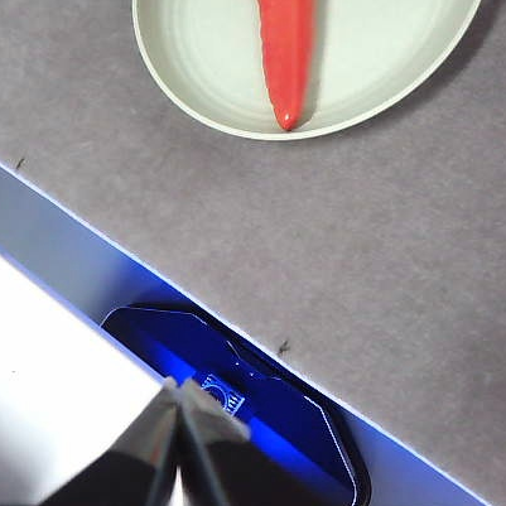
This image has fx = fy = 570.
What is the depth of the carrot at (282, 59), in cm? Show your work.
Real span ≈ 2.6 cm
Edges: (263, 59), (309, 59)
Apparent span = 309 - 263 = 46 px
Depth = focal length * real span / apparent span = 570 * 2.6 / 46 = 32.2 cm
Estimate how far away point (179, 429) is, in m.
0.114
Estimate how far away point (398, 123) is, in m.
0.319
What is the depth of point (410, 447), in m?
0.294
